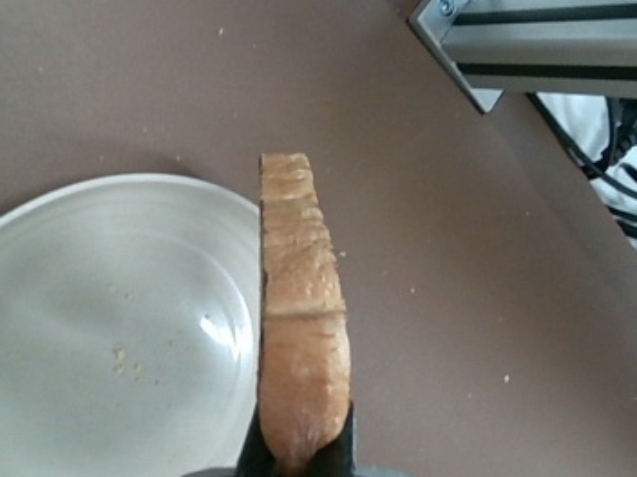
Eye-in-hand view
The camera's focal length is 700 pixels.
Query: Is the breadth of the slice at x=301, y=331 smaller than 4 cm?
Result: Yes.
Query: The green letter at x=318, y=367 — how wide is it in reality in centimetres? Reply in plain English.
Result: There isn't a green letter in this view.
